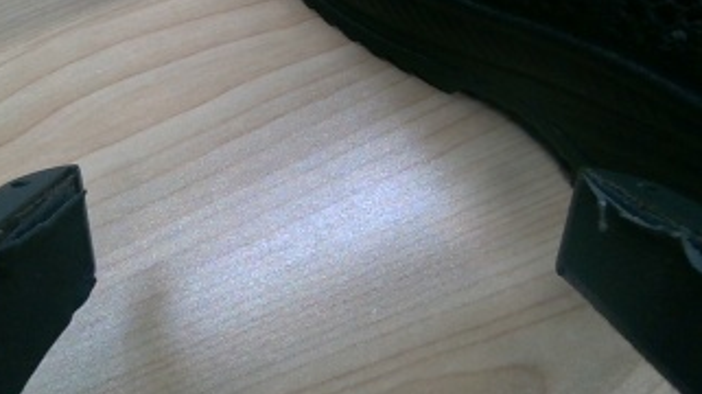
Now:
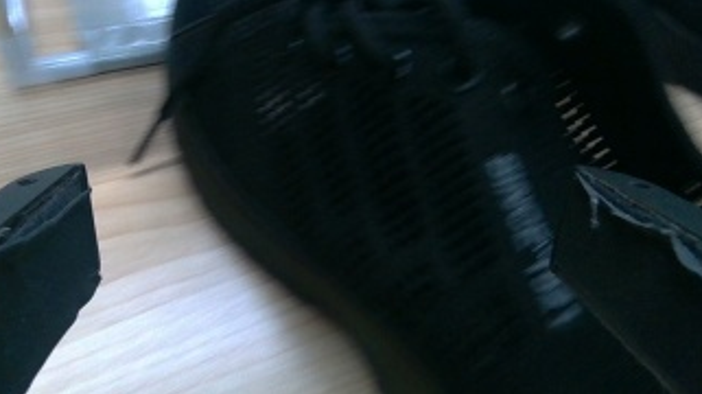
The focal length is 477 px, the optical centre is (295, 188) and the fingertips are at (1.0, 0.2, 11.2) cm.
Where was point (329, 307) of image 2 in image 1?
[495, 92]
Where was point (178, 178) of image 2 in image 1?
out of view
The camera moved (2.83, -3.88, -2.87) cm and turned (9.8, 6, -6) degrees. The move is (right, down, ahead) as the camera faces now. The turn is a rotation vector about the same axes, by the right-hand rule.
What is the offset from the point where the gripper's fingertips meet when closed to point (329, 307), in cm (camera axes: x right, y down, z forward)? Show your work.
Match in image 1: (495, 92)
Lens distortion: small
Corrected for the turn = (495, 92) rotated by (-9.8, -6, 6) degrees = (440, 194)
Parallax in y = 194 − 307 = -113 px
Pixels from centre = 194 − 188 = 6 px
Depth = (focal length × move down − pixels from centre × move ahead) / parallax = (477 × (-3.88) − 6 × (-2.87)) / (-113) = (-1850.76 − (-17.22)) / (-113) = -1833.54 / (-113) = 16.2 cm
Right of the camera = (x − centre x) × depth / focal length = (329 − 295) × 16.2 / 477 = 1.2 cm
Down from the camera = (y − centre y) × depth / focal length = (307 − 188) × 16.2 / 477 = 4.0 cm
From the fingertips = (right, down, depth) − fingertips = (1.2, 4.0, 16.2) − (1.0, 0.2, 11.2) = (0.2, 3.8, 5.0) cm
Between the fingers? no
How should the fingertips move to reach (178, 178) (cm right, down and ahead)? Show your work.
Match in image 1: out of view, so can't triangulate
Depth by eye ≈ 19.6 cm
Right of the camera = (x − centre x) × depth / focal length = (178 − 295) × 19.6 / 477 = -4.8 cm
Down from the camera = (y − centre y) × depth / focal length = (178 − 188) × 19.6 / 477 = -0.4 cm
From the fingertips = (right, down, depth) − fingertips = (-4.8, -0.4, 19.6) − (1.0, 0.2, 11.2) = (-5.8, -0.6, 8.4) cm
Between the fingers? no
